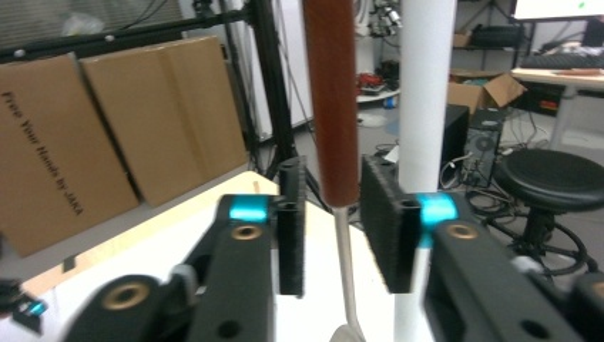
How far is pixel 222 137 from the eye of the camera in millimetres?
2120

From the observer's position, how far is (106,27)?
195.4 cm

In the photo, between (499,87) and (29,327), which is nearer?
(29,327)

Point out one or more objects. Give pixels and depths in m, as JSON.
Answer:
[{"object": "cardboard box", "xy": [49, 150], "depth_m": 1.575}]

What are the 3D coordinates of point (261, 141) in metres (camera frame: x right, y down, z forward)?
(-0.308, -0.213, 2.329)

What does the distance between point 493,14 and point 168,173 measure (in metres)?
2.918

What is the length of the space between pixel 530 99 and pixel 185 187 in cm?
271.3

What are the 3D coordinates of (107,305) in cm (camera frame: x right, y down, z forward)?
(-3.2, 2.3, 5.1)

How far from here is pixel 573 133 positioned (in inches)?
82.85

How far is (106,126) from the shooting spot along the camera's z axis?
1.761 m

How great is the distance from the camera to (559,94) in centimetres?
229.5

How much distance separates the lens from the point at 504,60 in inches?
104.80

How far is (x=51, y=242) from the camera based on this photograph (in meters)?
1.690

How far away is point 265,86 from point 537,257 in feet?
4.289

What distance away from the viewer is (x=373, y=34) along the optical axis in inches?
111.28

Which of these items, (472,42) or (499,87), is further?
(472,42)

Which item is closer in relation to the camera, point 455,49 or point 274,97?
point 274,97

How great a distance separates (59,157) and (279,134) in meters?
1.168
